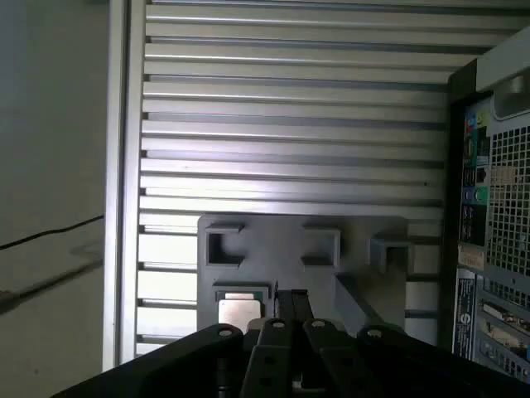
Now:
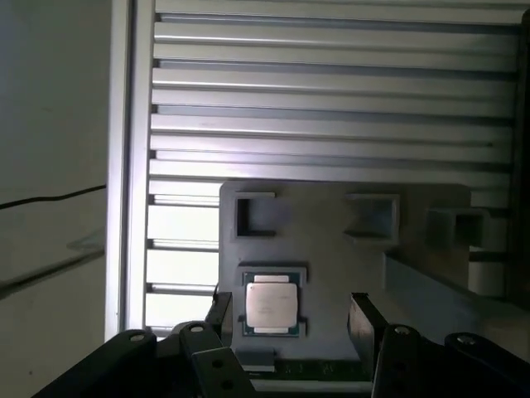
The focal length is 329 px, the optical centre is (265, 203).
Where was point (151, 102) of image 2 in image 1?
[141, 148]
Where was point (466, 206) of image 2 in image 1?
[405, 235]
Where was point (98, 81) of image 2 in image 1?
[99, 95]
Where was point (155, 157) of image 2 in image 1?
[144, 194]
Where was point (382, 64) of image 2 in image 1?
[334, 116]
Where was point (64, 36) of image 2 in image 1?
[67, 53]
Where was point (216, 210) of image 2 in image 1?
[195, 238]
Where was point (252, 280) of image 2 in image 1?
[224, 297]
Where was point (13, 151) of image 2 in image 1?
[19, 161]
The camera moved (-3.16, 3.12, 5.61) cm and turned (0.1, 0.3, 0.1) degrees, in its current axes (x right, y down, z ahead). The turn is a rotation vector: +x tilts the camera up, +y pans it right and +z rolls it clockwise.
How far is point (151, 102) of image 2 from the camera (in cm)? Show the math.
In image 1: (141, 148)
Lens distortion: small
Without the rotation = (141, 148) rotated by (-0.1, -0.3, -0.1) degrees = (139, 149)
Shift in y = 149 - 102 = 47 px
Pixels from centre = 149 - 203 = -54 px
Depth = (focal length * move down - pixels from centre * move ahead) / shift = (329 * 3.12 - (-54) * 5.61) / 47 = (1026.48 - (-302.94)) / 47 = 1329.42 / 47 = 28.3 cm
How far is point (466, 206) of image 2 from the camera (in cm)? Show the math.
In image 1: (405, 235)
Lens distortion: small
Without the rotation = (405, 235) rotated by (-0.1, -0.3, -0.1) degrees = (403, 235)
Shift in x = 403 - 466 = -63 px
Pixels from centre = 403 - 265 = 138 px
Depth = (focal length * move right - pixels from centre * move ahead) / shift = (329 * (-3.16) - 138 * 5.61) / (-63) = (-1039.64 - 774.18) / (-63) = -1813.82 / (-63) = 28.8 cm
